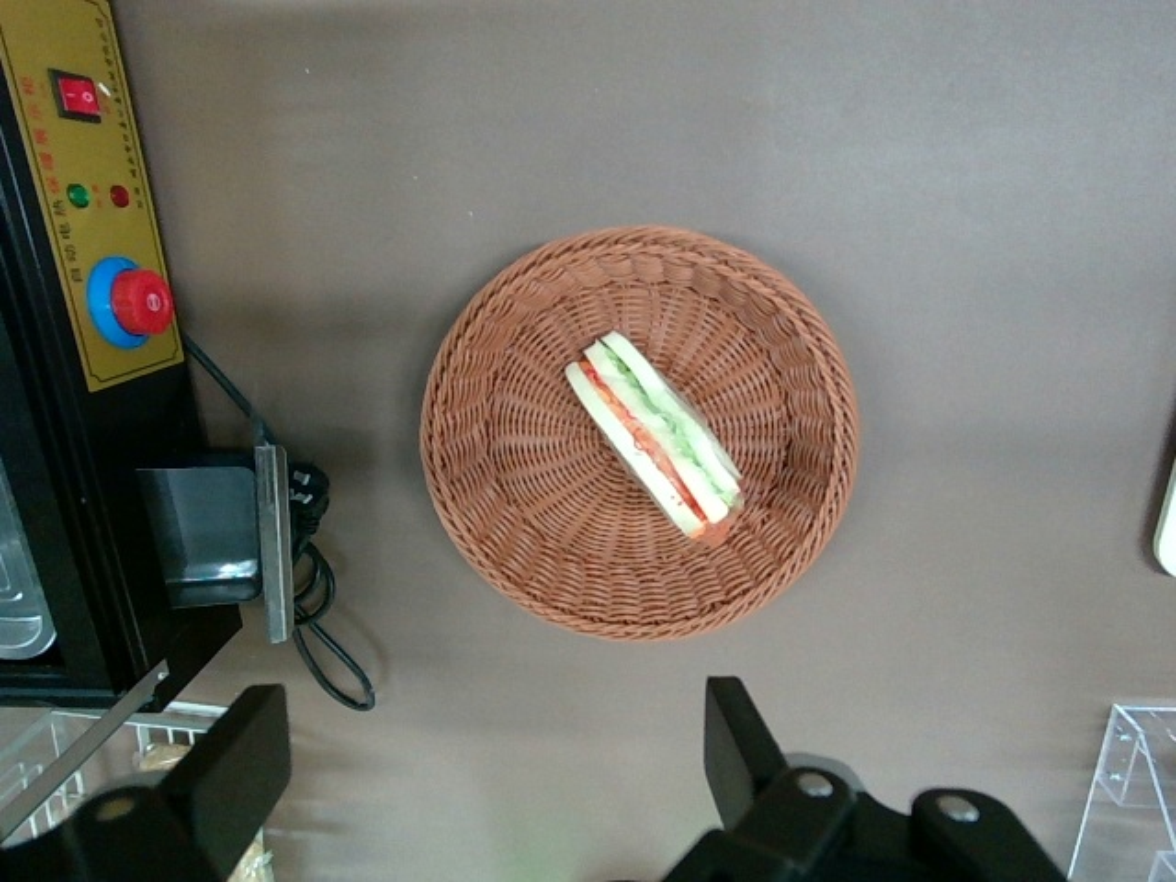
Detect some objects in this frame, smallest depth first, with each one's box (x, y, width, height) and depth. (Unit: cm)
sandwich: [564, 333, 178, 213]; 43.3 cm
black yellow control box: [0, 0, 241, 706]; 43.7 cm
brown wicker basket: [421, 228, 435, 411]; 53.7 cm

